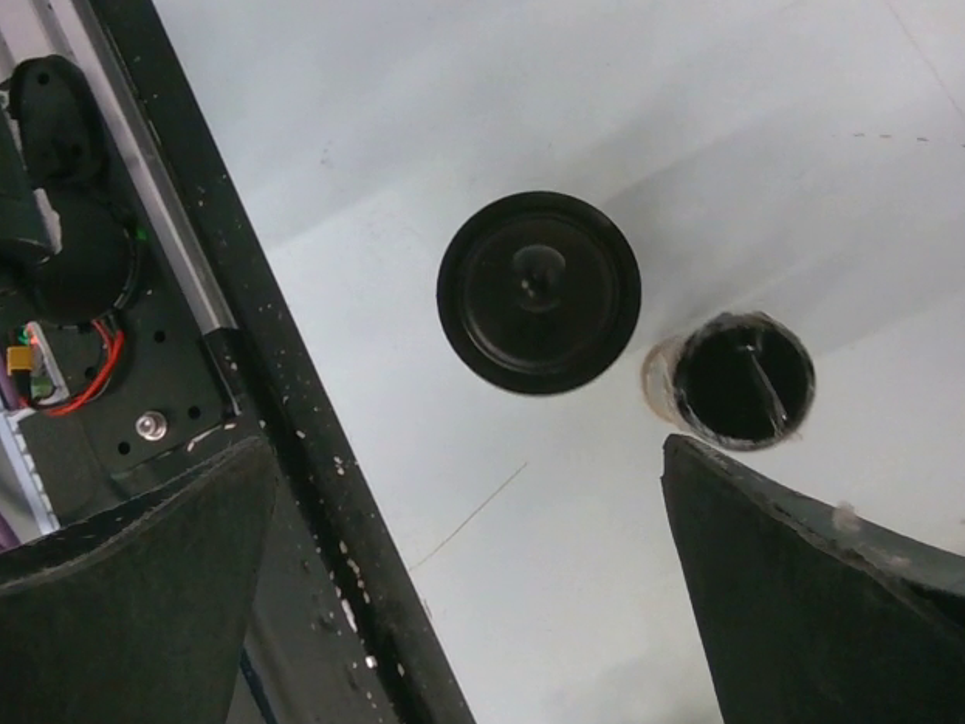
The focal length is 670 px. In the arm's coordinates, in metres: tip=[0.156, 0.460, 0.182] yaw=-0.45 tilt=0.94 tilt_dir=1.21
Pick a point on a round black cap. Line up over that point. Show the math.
Round black cap: at (539, 346)
Going straight down, the gripper lands at: (513, 427)
Error right in the image ~ 0.015 m
Error up in the image ~ 0.026 m
Image right, in the arm's axes = (cos(yaw), sin(yaw)) = (cos(-0.45), sin(-0.45)) = (0.900, -0.435)
Image up, in the arm's axes = (-sin(yaw), cos(yaw)) = (0.435, 0.900)
Move = error right * image right + error up * image up = 0.015 * (0.900, -0.435) + 0.026 * (0.435, 0.900) = (0.025, 0.017) m
New position = tip + move = (0.156, 0.460) + (0.025, 0.017) = (0.181, 0.477) m
Distance to move = sqrt(0.025**2 + 0.017**2) = 0.030 m
Lined up before the move (within 0.02 m)? 0.030 >= 0.02, so no
